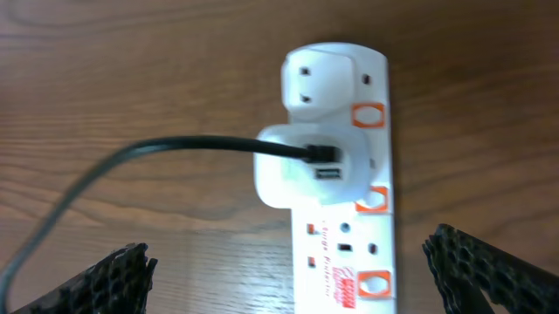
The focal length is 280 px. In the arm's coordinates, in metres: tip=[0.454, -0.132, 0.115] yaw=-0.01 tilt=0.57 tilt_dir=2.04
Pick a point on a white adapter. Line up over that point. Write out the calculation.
White adapter: at (334, 72)
Going straight down, the gripper lands at: (318, 218)
Gap right in the image ≈ 0.012 m
Gap up in the image ≈ 0.096 m
Image right, in the arm's axes = (cos(yaw), sin(yaw)) = (cos(-0.01), sin(-0.01)) = (1.000, -0.010)
Image up, in the arm's axes = (-sin(yaw), cos(yaw)) = (0.010, 1.000)
Move = gap right × image right + gap up × image up = 0.012 × (1.000, -0.010) + 0.096 × (0.010, 1.000) = (0.013, 0.096) m
New position = tip + move = (0.454, -0.132) + (0.013, 0.096) = (0.467, -0.036) m
Length of the move = √(0.013² + 0.096²) = 0.097 m
Lined up already (within 0.02 m)? 0.097 ≥ 0.02, so no
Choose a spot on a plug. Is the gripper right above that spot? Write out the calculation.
Plug: at (293, 181)
Going straight down, the gripper lands at: (318, 218)
Gap right in the image ≈ -0.009 m
Gap up in the image ≈ 0.025 m
Image right, in the arm's axes = (cos(yaw), sin(yaw)) = (cos(-0.01), sin(-0.01)) = (1.000, -0.010)
Image up, in the arm's axes = (-sin(yaw), cos(yaw)) = (0.010, 1.000)
Move = gap right × image right + gap up × image up = -0.009 × (1.000, -0.010) + 0.025 × (0.010, 1.000) = (-0.009, 0.025) m
New position = tip + move = (0.454, -0.132) + (-0.009, 0.025) = (0.445, -0.107) m
Length of the move = √((-0.009)² + 0.025²) = 0.027 m
Lined up (within 0.02 m)? 0.027 ≥ 0.02, so no
